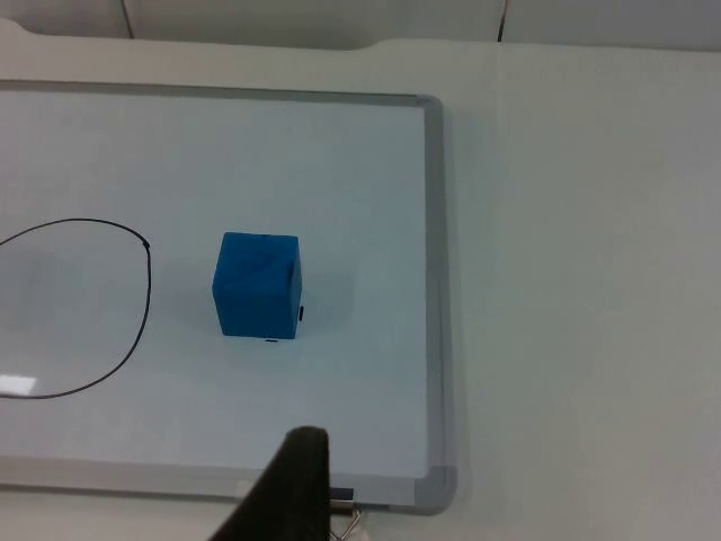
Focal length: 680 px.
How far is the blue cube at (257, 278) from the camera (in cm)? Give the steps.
Actual span ≈ 6.8 cm
Edge pixels: (255, 337), (260, 235)
Span in the image = √((260 - 255)² + (337 - 235)²) = 102 px
Distance from the camera = focal length · actual span / span in the image = 680 · 6.8 / 102 = 45.3 cm
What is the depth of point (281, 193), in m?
0.556
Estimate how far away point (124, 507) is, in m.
0.390
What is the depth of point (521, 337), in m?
0.467
